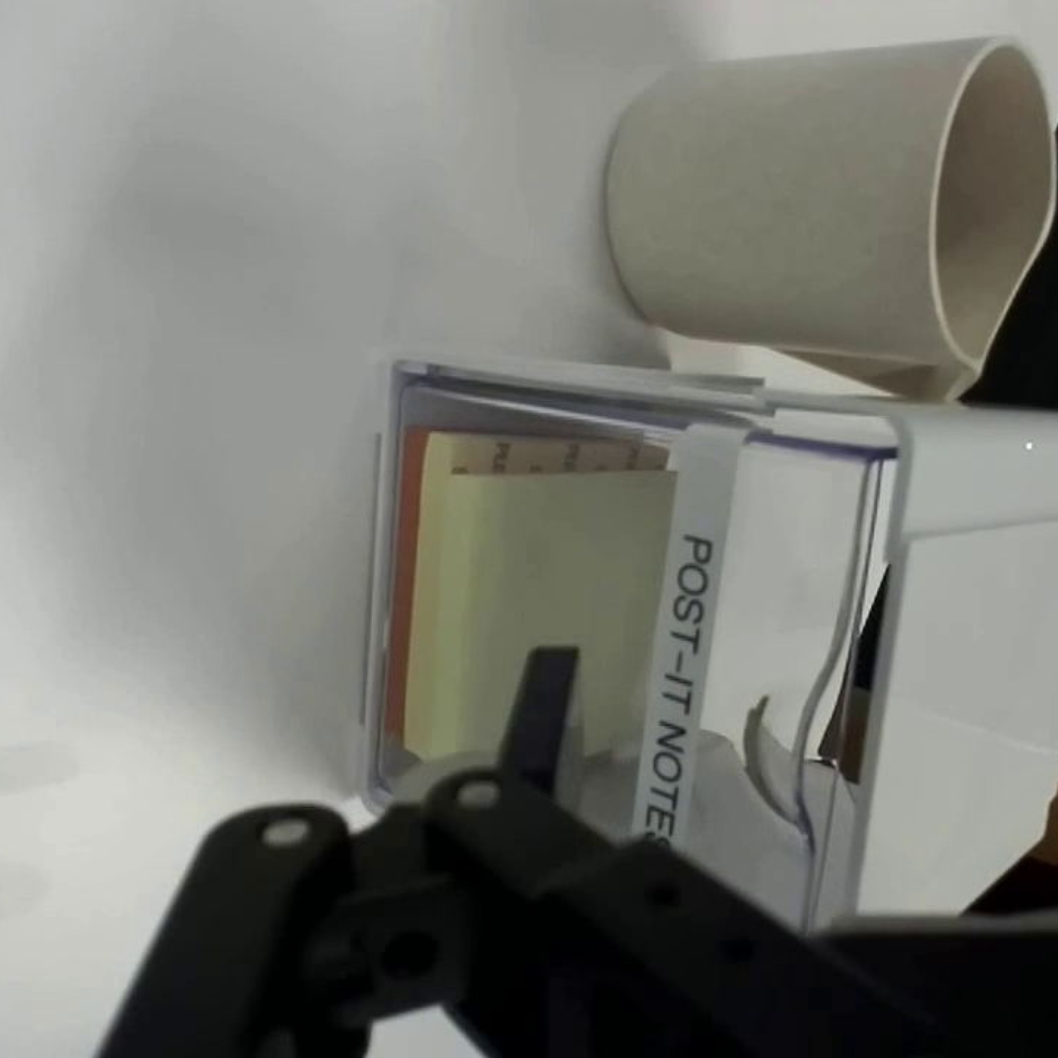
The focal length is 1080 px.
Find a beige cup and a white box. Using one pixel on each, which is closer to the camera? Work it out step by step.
Beige cup: at (783, 206), depth ≈ 26.4 cm
White box: at (992, 645), depth ≈ 22.1 cm
Comparison: 22.1 < 26.4
Closer to the camera: white box
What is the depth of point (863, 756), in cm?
18.7
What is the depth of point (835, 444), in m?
0.182
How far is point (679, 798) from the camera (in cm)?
20.2
